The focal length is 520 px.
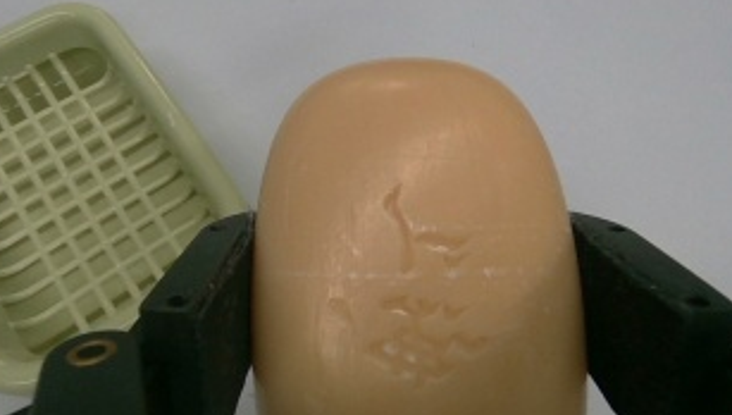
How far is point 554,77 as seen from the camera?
0.21 meters

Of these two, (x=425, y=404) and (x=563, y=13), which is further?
(x=563, y=13)

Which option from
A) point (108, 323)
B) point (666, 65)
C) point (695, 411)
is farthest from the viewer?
point (666, 65)

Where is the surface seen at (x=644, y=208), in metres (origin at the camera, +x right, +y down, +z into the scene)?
(0.102, 0.001, 0.192)

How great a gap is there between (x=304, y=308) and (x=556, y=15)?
20.4cm

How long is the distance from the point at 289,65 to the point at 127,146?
73mm

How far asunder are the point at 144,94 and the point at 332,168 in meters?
0.12

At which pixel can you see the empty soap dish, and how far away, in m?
(29, 189), 0.170 m

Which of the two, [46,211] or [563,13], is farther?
[563,13]

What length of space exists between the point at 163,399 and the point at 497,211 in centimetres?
5.4

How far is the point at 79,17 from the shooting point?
0.18 metres

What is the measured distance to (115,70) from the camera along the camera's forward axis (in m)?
0.18

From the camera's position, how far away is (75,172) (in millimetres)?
174

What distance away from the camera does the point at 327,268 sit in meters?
0.08

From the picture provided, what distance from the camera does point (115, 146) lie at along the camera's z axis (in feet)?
0.58

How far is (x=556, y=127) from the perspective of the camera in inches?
8.07

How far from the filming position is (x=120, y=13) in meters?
0.22

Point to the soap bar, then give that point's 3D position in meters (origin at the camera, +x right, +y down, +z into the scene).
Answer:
(420,292), at (0.008, 0.012, 0.074)

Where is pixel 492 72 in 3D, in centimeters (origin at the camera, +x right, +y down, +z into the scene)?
(5.2, -5.5, 21.5)
